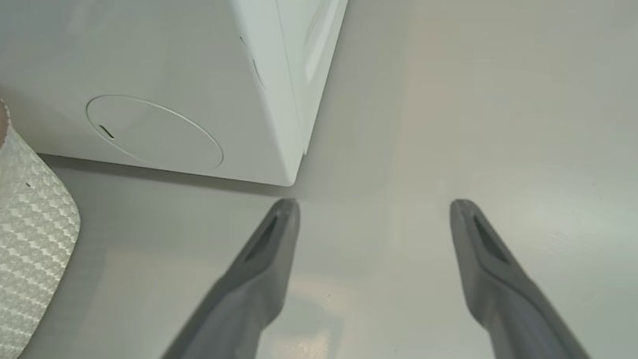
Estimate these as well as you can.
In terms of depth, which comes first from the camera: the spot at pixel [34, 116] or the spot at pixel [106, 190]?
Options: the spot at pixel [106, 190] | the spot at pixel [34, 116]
the spot at pixel [34, 116]
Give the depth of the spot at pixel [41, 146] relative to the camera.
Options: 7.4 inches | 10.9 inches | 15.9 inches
15.9 inches
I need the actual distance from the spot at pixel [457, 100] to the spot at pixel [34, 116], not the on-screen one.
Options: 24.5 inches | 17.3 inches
17.3 inches
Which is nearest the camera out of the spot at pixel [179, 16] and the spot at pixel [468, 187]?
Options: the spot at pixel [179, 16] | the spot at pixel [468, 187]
the spot at pixel [179, 16]
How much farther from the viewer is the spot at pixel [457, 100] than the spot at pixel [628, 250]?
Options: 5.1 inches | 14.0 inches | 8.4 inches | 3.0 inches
5.1 inches
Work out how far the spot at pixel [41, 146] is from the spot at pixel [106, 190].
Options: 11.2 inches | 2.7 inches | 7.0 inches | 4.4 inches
2.7 inches
